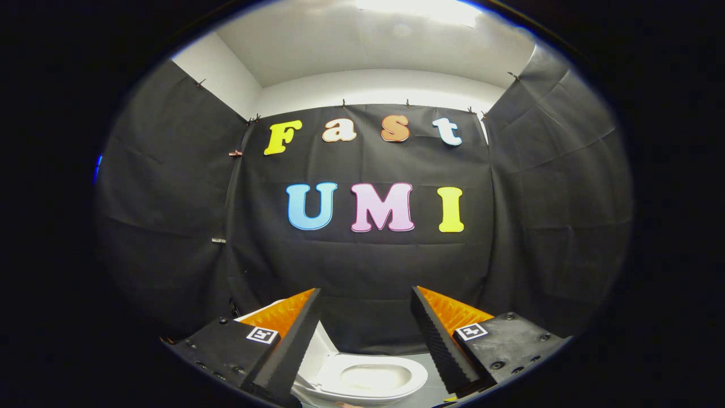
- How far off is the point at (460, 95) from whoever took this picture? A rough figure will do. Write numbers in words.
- one hundred forty-nine centimetres
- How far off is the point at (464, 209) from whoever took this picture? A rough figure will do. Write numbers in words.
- one hundred four centimetres
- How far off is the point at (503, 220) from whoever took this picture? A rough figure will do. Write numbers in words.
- ninety-five centimetres
